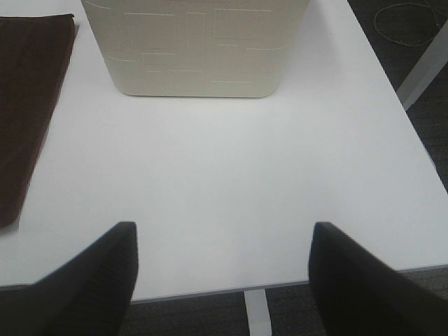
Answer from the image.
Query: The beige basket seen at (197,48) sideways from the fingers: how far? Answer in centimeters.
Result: 2.3 cm left
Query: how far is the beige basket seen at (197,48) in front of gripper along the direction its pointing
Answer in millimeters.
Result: About 291 mm
